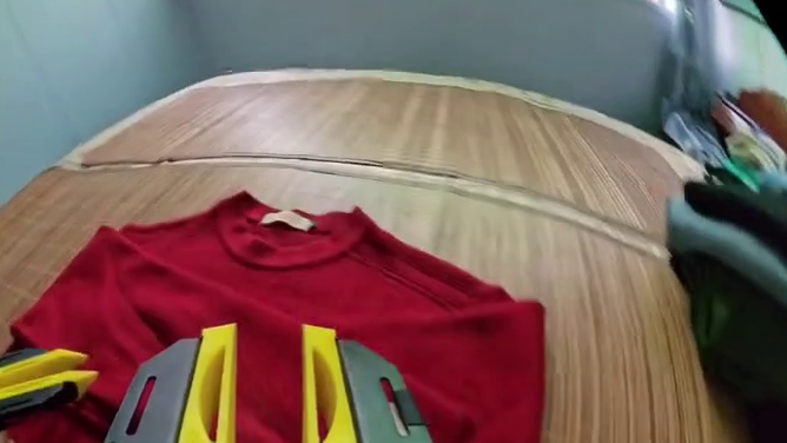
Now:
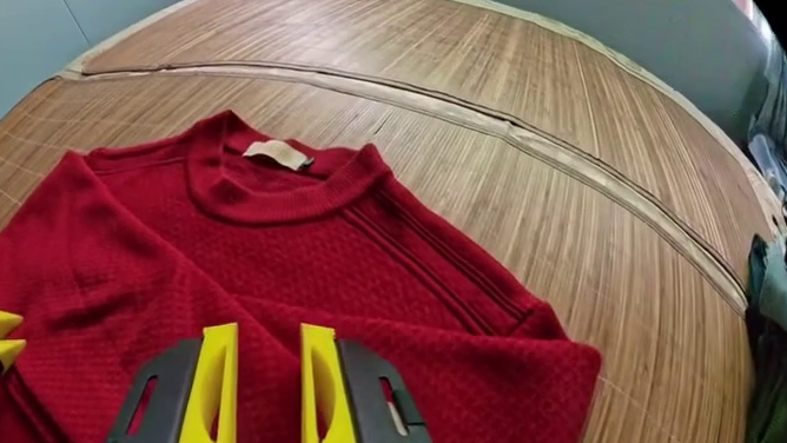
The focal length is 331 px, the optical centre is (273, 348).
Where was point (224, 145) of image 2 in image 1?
[246, 217]
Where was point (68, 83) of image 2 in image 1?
[70, 173]
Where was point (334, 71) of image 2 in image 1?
[311, 156]
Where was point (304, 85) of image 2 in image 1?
[291, 169]
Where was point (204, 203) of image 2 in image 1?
[242, 257]
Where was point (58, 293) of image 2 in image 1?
[127, 331]
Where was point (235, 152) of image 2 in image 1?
[254, 222]
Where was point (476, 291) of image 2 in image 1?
[449, 289]
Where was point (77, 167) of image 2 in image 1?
[114, 238]
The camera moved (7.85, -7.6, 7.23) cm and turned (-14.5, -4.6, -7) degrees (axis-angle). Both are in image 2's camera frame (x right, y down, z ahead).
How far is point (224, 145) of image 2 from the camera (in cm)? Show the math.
In image 1: (246, 217)
Lens distortion: too large to triangulate
Estimated depth ≈ 32.8 cm
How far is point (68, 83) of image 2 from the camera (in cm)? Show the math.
In image 1: (70, 173)
Lens distortion: too large to triangulate
Estimated depth ≈ 65.6 cm
